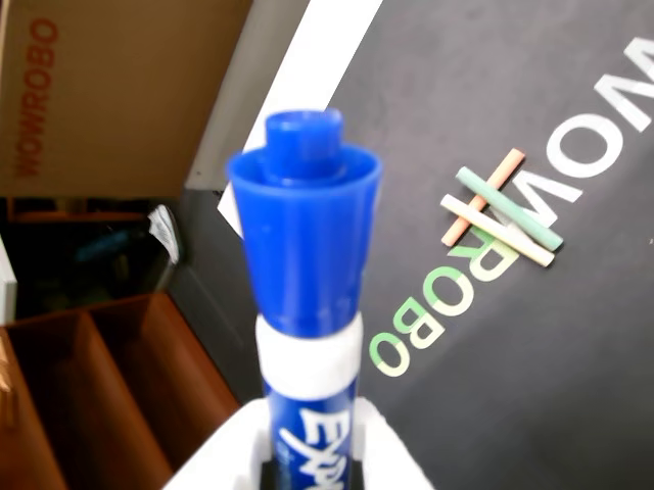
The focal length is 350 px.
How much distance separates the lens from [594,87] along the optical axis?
21.6 cm

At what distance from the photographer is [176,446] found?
144.9 cm

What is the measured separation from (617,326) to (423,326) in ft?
0.418

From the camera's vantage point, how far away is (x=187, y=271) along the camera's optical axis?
1.475 m

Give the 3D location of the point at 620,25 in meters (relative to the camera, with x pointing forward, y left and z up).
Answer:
(0.205, -0.176, 0.134)

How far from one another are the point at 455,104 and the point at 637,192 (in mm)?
129

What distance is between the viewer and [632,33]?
20.2cm

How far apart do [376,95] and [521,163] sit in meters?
0.130

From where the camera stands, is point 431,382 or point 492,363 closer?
point 492,363

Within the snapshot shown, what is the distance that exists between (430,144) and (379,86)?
70mm

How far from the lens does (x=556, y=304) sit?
0.786ft

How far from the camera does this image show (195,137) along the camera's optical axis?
1.564 ft

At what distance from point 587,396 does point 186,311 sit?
149.6 cm

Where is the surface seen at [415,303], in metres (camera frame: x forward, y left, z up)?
(0.301, -0.076, -0.046)

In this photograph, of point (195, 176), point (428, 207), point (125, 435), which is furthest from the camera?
point (125, 435)

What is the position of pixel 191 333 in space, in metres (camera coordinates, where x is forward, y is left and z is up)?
(1.506, 0.565, -0.353)

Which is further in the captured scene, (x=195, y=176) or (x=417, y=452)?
(x=195, y=176)

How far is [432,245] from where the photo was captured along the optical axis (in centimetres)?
28.6

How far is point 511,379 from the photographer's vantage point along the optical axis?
0.261 metres

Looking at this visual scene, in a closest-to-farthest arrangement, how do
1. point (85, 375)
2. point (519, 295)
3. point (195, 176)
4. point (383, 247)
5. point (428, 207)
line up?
point (519, 295), point (428, 207), point (383, 247), point (195, 176), point (85, 375)

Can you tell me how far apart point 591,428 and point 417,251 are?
0.166m

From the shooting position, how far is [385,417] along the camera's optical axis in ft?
1.079

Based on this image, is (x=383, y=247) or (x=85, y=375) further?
(x=85, y=375)
